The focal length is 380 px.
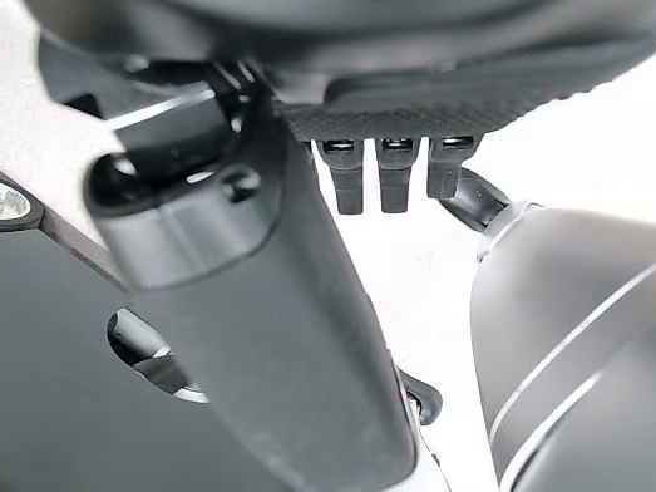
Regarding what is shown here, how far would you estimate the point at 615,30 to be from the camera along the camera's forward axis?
4.5cm

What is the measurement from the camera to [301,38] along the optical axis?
4.7cm

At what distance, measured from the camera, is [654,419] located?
0.200 feet

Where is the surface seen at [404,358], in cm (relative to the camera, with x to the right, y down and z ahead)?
(12.3, 18.2, 60.1)

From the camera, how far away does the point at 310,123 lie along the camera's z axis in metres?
0.081

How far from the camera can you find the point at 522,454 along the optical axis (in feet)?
0.265

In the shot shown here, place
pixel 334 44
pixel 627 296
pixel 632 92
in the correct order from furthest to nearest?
pixel 632 92
pixel 627 296
pixel 334 44

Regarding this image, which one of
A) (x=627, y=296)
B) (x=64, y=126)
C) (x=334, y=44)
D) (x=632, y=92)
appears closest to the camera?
(x=334, y=44)

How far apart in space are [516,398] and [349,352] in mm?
53

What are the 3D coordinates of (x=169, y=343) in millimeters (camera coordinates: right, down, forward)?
(-25, 15, 61)

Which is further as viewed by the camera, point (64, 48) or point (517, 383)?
point (517, 383)

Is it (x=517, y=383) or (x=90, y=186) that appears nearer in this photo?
(x=90, y=186)

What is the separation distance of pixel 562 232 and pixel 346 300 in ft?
0.388

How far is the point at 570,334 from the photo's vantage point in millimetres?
91

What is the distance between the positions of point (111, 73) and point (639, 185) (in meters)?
0.619

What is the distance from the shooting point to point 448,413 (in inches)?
23.51

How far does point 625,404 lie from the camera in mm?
67

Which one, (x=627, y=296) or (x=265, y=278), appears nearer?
(x=265, y=278)

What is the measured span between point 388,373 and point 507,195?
52.4 centimetres

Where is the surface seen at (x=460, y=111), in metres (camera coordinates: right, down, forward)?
(0.025, -0.026, 0.072)

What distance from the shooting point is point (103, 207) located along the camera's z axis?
0.174 ft

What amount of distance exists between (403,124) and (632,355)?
6.8cm

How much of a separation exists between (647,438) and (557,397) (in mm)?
21
